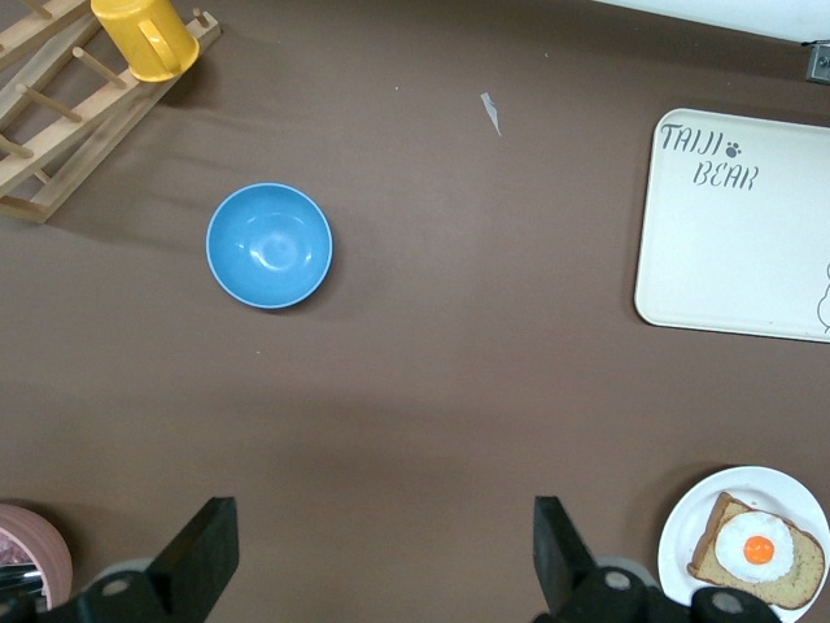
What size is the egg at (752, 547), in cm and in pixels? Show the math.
True size ≈ 9.4 cm
Opposite edges: (715, 547), (793, 547)
Size in pixels = 793 - 715 = 78 px
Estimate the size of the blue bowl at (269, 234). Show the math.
True size ≈ 13.4 cm
Opposite edges: (206, 245), (332, 245)
Size in pixels = 332 - 206 = 126 px
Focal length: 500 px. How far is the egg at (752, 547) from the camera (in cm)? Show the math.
Distance = focal length · true size / size in pixels = 500 · 9.4 / 78 = 60.3 cm
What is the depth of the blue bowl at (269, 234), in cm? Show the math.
Distance = focal length · true size / size in pixels = 500 · 13.4 / 126 = 53.2 cm
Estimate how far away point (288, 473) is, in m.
0.605
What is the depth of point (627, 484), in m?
0.631
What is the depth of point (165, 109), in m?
0.572
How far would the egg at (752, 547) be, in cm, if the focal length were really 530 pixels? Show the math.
Distance = focal length · true size / size in pixels = 530 · 9.4 / 78 = 63.9 cm
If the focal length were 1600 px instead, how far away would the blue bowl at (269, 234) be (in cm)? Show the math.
Distance = focal length · true size / size in pixels = 1600 · 13.4 / 126 = 170.2 cm
